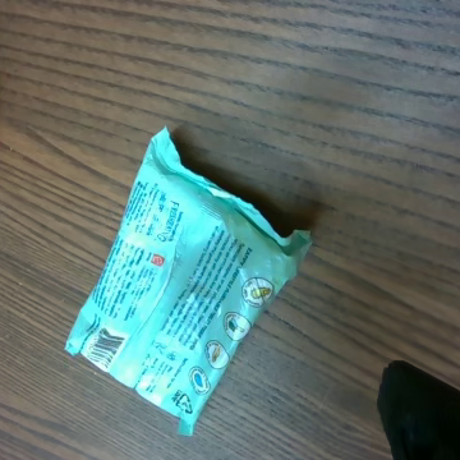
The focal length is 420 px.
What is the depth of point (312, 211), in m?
0.176
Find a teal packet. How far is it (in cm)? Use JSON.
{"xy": [202, 262], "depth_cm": 16.7}
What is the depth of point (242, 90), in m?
0.174
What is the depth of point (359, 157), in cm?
16.6
